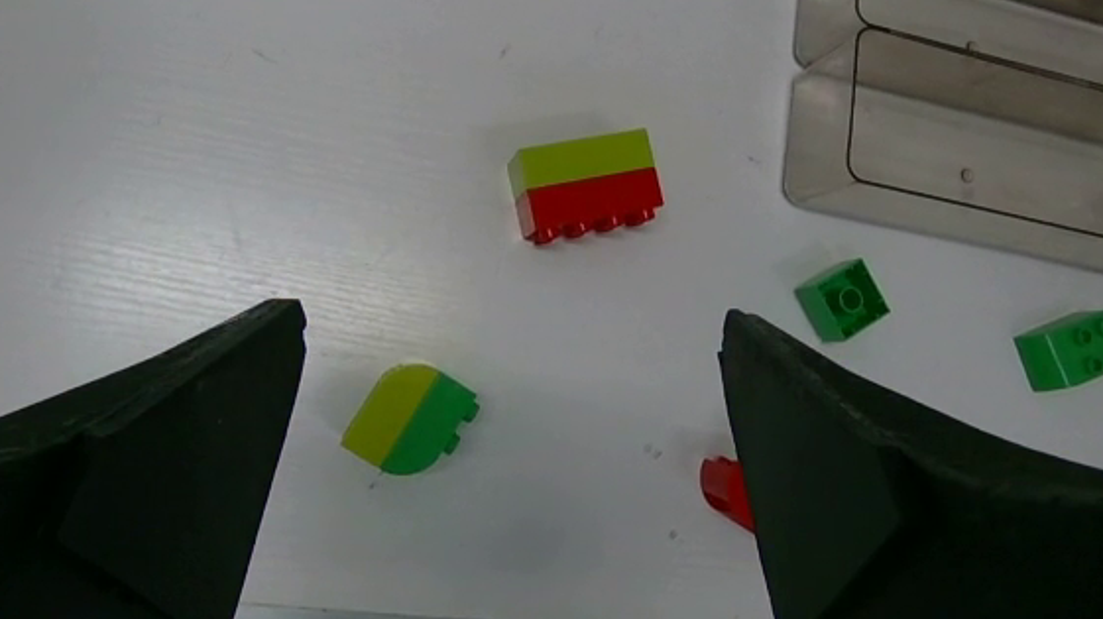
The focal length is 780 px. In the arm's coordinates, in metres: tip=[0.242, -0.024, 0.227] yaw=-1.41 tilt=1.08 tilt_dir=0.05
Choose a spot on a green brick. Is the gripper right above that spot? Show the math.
Green brick: pixel (1074, 348)
Going straight down, the gripper lands at: (426, 358)
Error right in the picture ≈ 0.344 m
Error up in the picture ≈ 0.010 m
Picture right, in the arm's axes = (cos(yaw), sin(yaw)) = (cos(-1.41), sin(-1.41)) = (0.160, -0.987)
Picture up, in the arm's axes = (-sin(yaw), cos(yaw)) = (0.987, 0.160)
Move = error right × picture right + error up × picture up = 0.344 × (0.160, -0.987) + 0.010 × (0.987, 0.160) = (0.065, -0.338) m
New position = tip + move = (0.242, -0.024) + (0.065, -0.338) = (0.307, -0.362) m
Length of the move = √(0.065² + (-0.338)²) = 0.344 m
Lined up (within 0.02 m)? 0.344 ≥ 0.02, so no
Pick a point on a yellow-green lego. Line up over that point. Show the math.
Yellow-green lego: pixel (413, 411)
Going straight down, the gripper lands at: (426, 358)
Error right in the picture ≈ -0.007 m
Error up in the picture ≈ -0.023 m
Picture right, in the arm's axes = (cos(yaw), sin(yaw)) = (cos(-1.41), sin(-1.41)) = (0.160, -0.987)
Picture up, in the arm's axes = (-sin(yaw), cos(yaw)) = (0.987, 0.160)
Move = error right × picture right + error up × picture up = -0.007 × (0.160, -0.987) + (-0.023) × (0.987, 0.160) = (-0.024, 0.003) m
New position = tip + move = (0.242, -0.024) + (-0.024, 0.003) = (0.218, -0.021) m
Length of the move = √((-0.024)² + 0.003²) = 0.024 m
Lined up already (within 0.02 m)? 0.024 ≥ 0.02, so no
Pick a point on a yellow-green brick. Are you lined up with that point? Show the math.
Yellow-green brick: pixel (598, 156)
Going straight down, the gripper lands at: (426, 358)
Error right in the picture ≈ 0.074 m
Error up in the picture ≈ 0.093 m
Picture right, in the arm's axes = (cos(yaw), sin(yaw)) = (cos(-1.41), sin(-1.41)) = (0.160, -0.987)
Picture up, in the arm's axes = (-sin(yaw), cos(yaw)) = (0.987, 0.160)
Move = error right × picture right + error up × picture up = 0.074 × (0.160, -0.987) + 0.093 × (0.987, 0.160) = (0.104, -0.058) m
New position = tip + move = (0.242, -0.024) + (0.104, -0.058) = (0.346, -0.082) m
Length of the move = √(0.104² + (-0.058)²) = 0.119 m
Lined up (within 0.02 m)? 0.119 ≥ 0.02, so no
